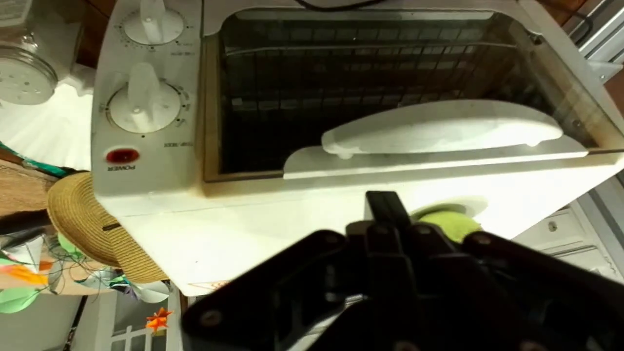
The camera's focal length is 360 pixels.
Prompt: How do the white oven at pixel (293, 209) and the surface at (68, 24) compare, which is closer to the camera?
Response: The white oven at pixel (293, 209)

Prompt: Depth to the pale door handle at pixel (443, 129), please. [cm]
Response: 21.1 cm

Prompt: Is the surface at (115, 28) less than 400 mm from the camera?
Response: Yes

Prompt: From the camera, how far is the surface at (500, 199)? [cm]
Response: 26.9 cm

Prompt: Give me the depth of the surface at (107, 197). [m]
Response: 0.189 m

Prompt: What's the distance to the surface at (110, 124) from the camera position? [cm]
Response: 20.9 cm

